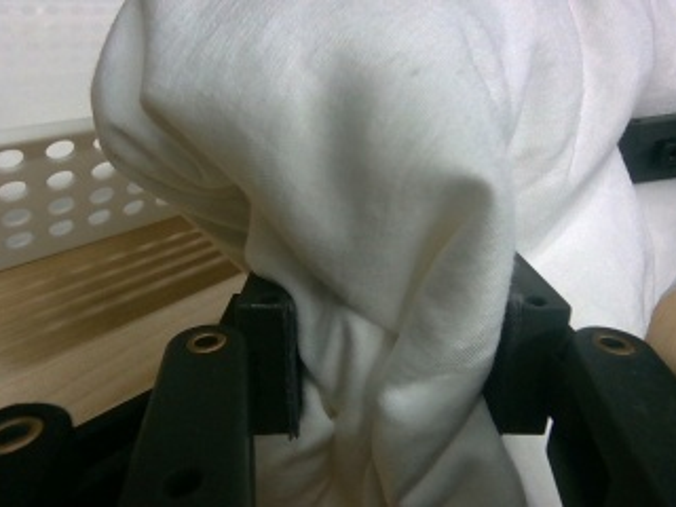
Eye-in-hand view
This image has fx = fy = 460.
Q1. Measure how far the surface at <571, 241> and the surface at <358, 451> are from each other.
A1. Straight-line distance, the surface at <571, 241> to the surface at <358, 451>: 7.1 cm.

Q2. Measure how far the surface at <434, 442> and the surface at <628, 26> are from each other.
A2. Straight-line distance, the surface at <434, 442> to the surface at <628, 26>: 13.8 cm.

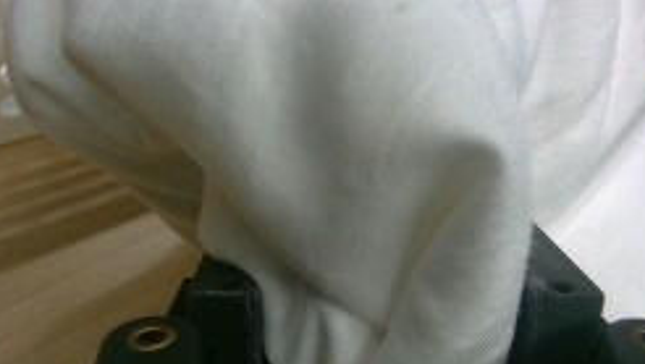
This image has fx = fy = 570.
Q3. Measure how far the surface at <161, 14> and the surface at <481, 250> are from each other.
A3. Straight-line distance, the surface at <161, 14> to the surface at <481, 250>: 4.8 cm.

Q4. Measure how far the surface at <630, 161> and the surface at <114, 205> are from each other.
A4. Straight-line distance, the surface at <630, 161> to the surface at <114, 205>: 15.7 cm.

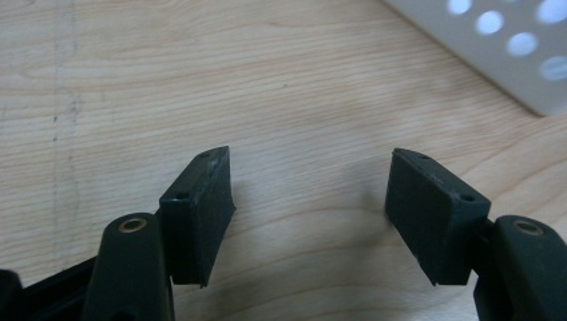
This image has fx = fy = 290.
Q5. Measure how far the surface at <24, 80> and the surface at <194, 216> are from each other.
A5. Straight-line distance, the surface at <24, 80> to the surface at <194, 216>: 12.8 cm.

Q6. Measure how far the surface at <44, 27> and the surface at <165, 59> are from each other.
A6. Straight-line distance, the surface at <44, 27> to the surface at <165, 59>: 6.8 cm.

